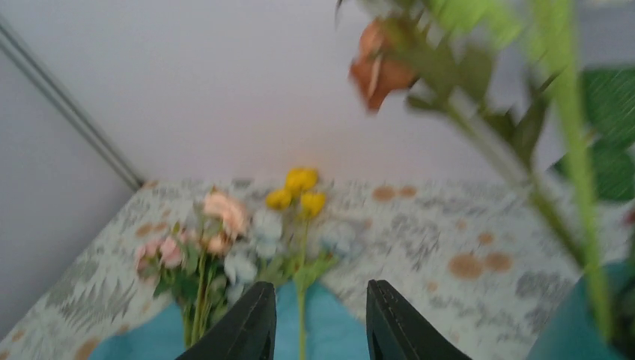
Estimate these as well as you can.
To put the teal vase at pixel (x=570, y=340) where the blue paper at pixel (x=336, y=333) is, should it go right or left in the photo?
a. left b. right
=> a. left
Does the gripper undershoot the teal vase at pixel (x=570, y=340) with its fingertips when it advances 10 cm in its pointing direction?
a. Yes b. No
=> b. No
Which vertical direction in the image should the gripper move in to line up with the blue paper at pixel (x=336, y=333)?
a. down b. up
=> a. down
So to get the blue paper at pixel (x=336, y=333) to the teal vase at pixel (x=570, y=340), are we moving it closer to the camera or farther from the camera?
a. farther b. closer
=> b. closer
